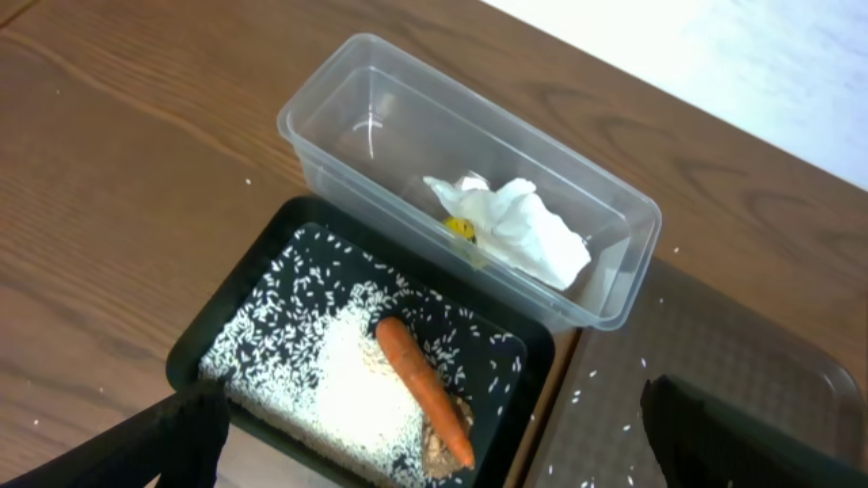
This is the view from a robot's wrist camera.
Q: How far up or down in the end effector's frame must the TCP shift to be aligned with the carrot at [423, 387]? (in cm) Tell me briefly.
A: It's 18.3 centimetres down.
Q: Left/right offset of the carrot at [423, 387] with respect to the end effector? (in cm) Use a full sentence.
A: For the fingers to line up with the carrot at [423, 387], the hand should shift 1.0 centimetres to the left.
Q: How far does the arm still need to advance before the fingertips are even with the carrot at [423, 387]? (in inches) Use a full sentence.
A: The along-axis distance from the fingertips to the carrot at [423, 387] works out to 7.6 inches.
